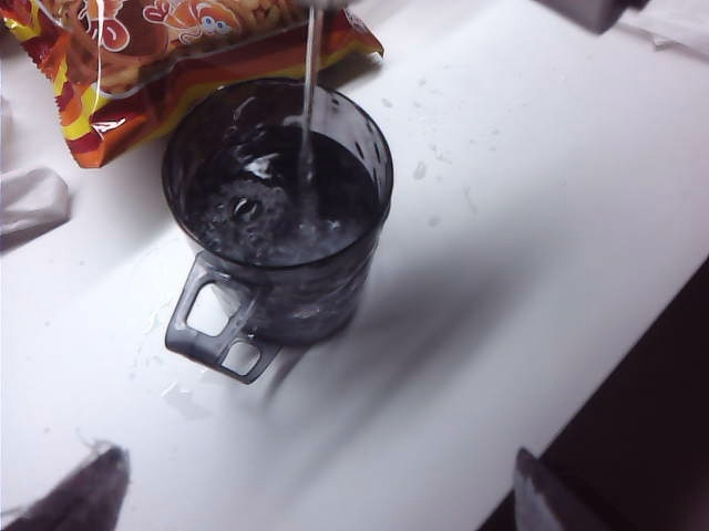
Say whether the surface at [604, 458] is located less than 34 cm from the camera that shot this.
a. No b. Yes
b. Yes
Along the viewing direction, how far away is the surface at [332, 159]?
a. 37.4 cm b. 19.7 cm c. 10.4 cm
b. 19.7 cm
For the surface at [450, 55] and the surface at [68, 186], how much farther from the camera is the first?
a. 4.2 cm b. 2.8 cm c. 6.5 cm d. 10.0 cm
c. 6.5 cm
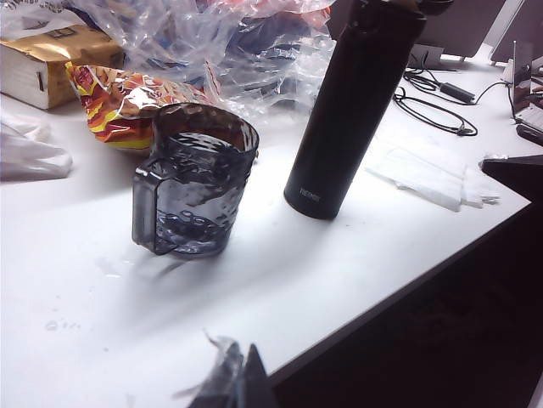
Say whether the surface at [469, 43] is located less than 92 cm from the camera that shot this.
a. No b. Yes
a. No
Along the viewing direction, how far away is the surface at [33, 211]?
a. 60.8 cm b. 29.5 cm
b. 29.5 cm
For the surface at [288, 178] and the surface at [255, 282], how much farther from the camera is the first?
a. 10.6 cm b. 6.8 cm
a. 10.6 cm
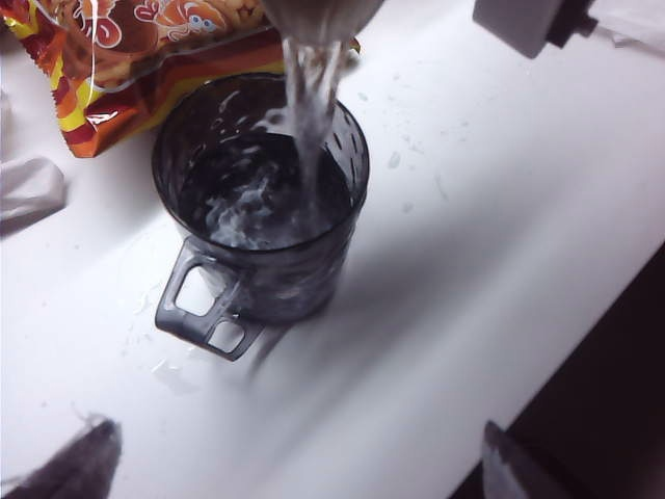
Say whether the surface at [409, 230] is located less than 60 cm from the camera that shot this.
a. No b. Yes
b. Yes
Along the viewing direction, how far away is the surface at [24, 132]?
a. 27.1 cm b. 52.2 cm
a. 27.1 cm
